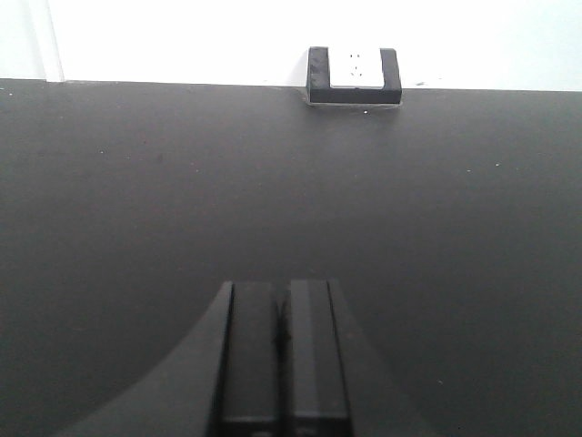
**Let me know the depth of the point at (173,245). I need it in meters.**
0.39 metres

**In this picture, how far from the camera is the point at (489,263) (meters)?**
0.38 metres

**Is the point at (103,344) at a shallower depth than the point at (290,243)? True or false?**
true

